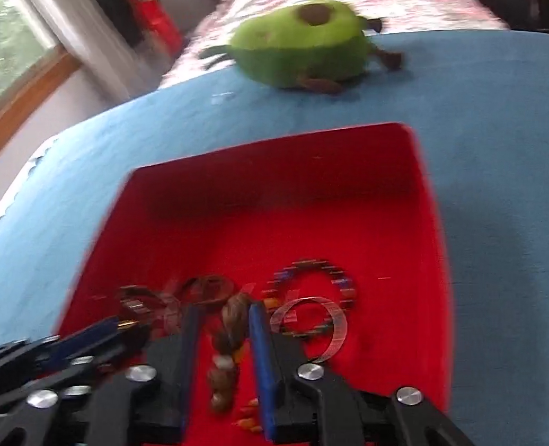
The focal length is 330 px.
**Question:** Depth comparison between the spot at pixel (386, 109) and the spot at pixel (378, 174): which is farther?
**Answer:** The spot at pixel (386, 109), it's more distant.

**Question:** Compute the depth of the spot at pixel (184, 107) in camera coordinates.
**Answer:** Somewhere near 0.485 m.

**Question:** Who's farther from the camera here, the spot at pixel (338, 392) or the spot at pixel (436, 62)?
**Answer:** My answer is the spot at pixel (436, 62).

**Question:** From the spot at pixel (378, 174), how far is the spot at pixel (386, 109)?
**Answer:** It comes to 0.121 m.

